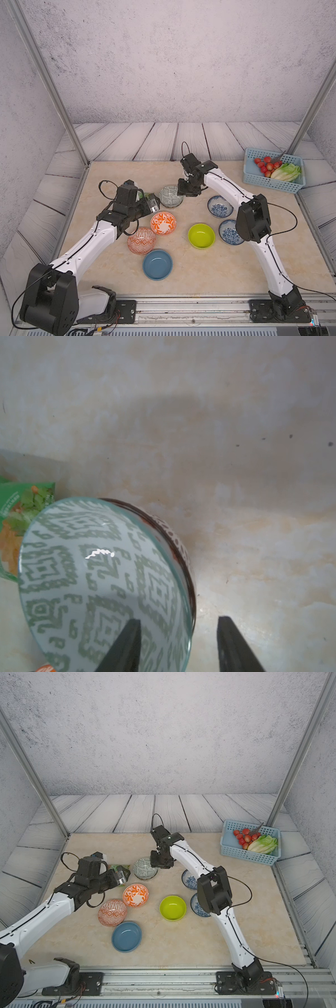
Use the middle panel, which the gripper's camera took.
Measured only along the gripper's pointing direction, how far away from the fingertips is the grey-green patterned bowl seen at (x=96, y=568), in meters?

Around 0.039 meters.

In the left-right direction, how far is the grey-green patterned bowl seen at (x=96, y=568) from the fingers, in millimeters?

Left by 57 millimeters.

